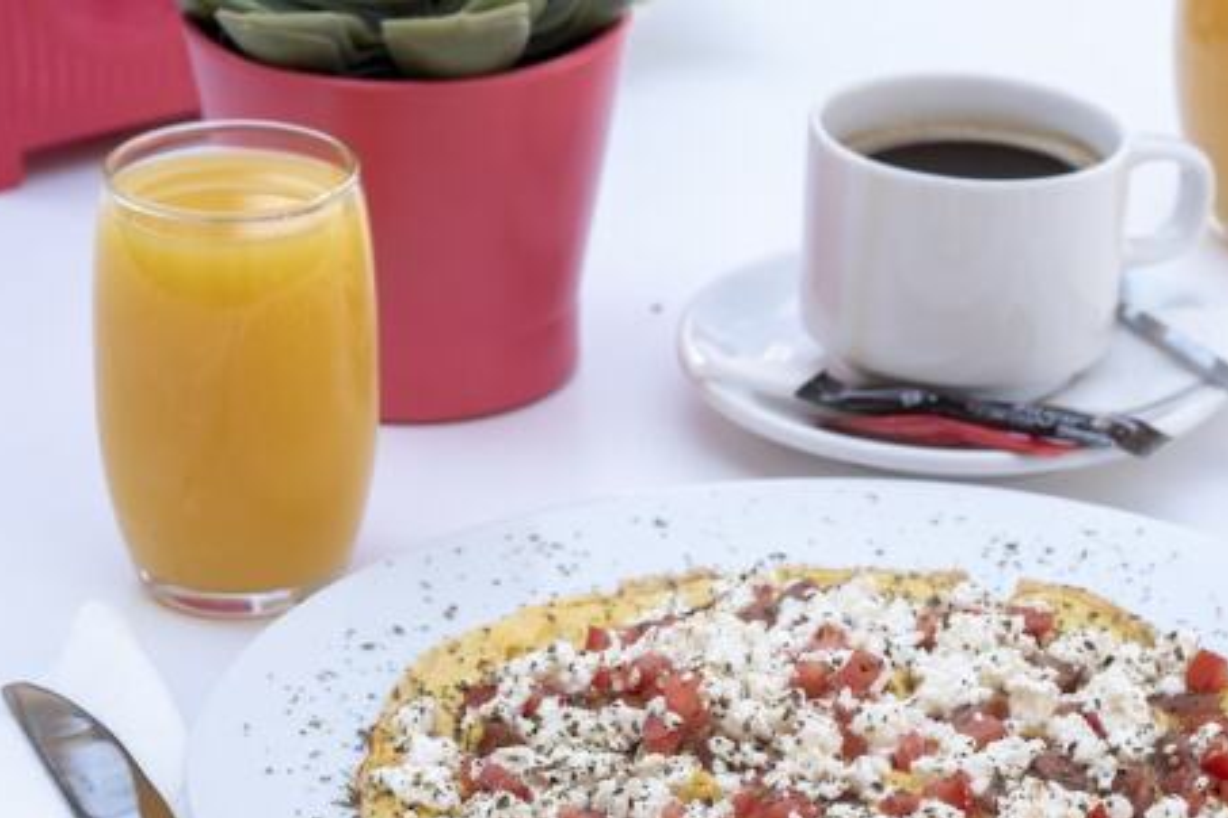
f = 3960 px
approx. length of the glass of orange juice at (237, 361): 124 millimeters
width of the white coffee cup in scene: 111 millimeters
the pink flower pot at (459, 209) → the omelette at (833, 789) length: 234 millimeters
